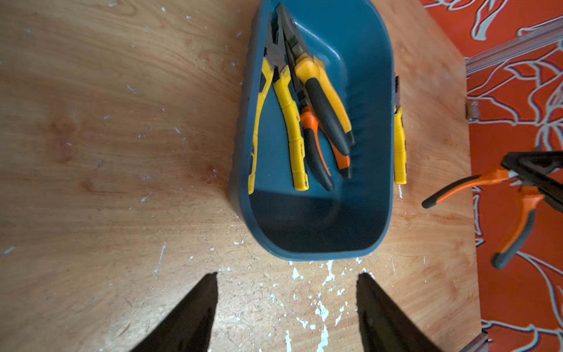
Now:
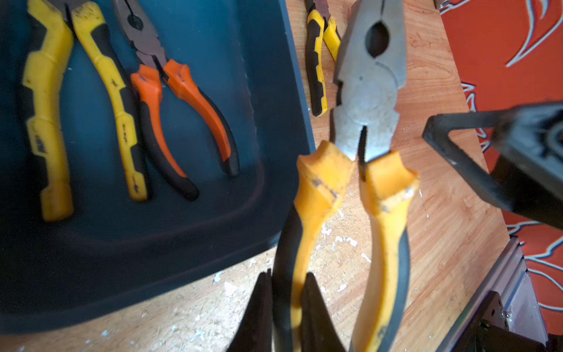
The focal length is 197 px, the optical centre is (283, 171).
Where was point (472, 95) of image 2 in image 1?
[478, 196]
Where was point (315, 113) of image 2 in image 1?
hidden
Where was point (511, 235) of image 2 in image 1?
[483, 329]
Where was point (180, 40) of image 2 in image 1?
hidden
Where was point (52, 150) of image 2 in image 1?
[255, 152]
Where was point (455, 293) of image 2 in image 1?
out of view
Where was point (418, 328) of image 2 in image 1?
out of view
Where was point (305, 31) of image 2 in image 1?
hidden
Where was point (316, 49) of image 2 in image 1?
hidden
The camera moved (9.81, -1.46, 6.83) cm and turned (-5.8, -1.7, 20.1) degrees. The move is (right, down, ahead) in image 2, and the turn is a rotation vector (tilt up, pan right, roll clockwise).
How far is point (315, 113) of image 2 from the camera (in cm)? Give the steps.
In image 1: hidden, so can't triangulate
Depth by eye ≈ 22.3 cm
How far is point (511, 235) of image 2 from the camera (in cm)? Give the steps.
In image 1: (483, 329)
Lens distortion: small, but non-square pixels can throw off triangulation
Depth by eye ≈ 47.3 cm
